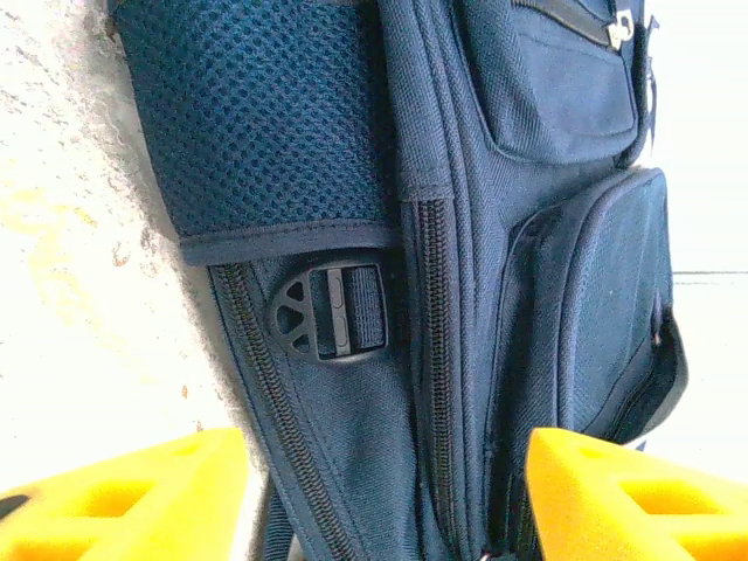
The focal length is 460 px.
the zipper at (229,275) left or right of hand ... Left
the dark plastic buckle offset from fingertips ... 2.7 cm left; 0.9 cm up; 5.1 cm forward
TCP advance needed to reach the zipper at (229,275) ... 5.0 cm
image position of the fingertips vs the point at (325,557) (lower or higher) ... Higher
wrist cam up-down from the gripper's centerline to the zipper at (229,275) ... 1.7 cm up
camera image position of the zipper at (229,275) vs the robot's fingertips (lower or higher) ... Higher
